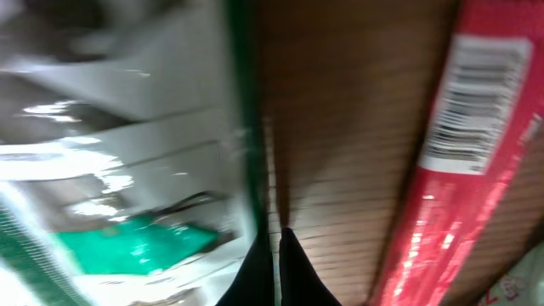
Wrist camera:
1. what is distance of the spot at pixel 472,252 to the camera
1) 0.10 m 2) 0.21 m 3) 0.41 m
1
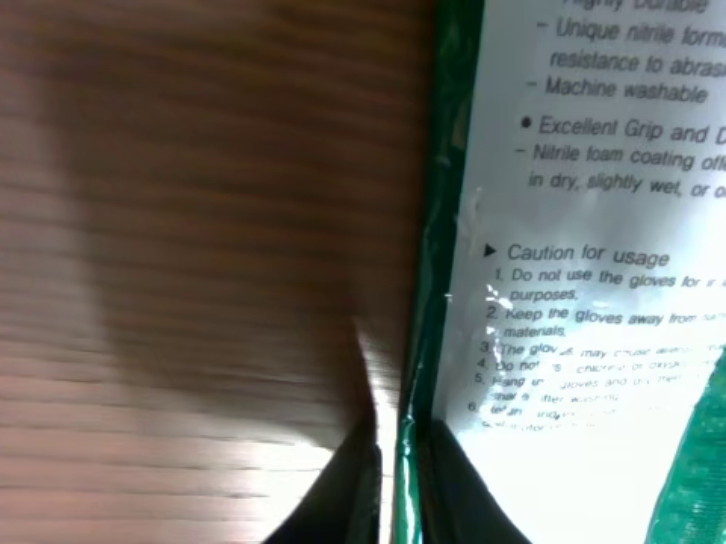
2. what is distance of the spot at pixel 521,355 to the camera
1) 0.40 m 2) 0.08 m 3) 0.18 m
2
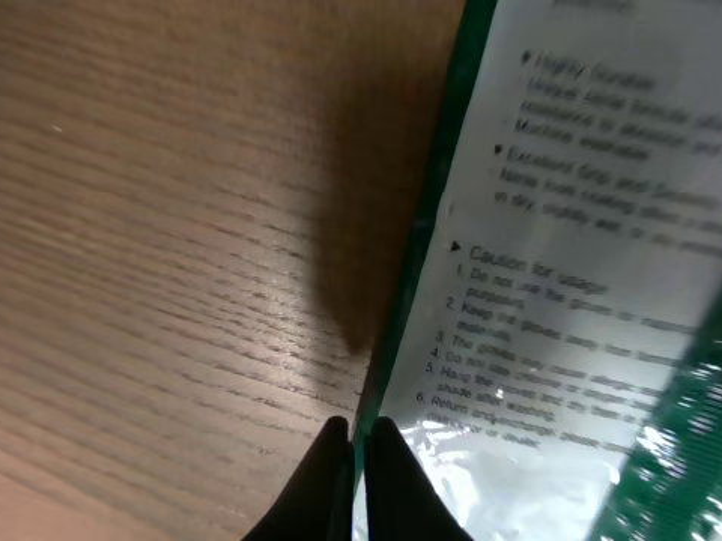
3. what is distance of the spot at pixel 450,205 to the camera
1) 0.09 m 2) 0.16 m
1
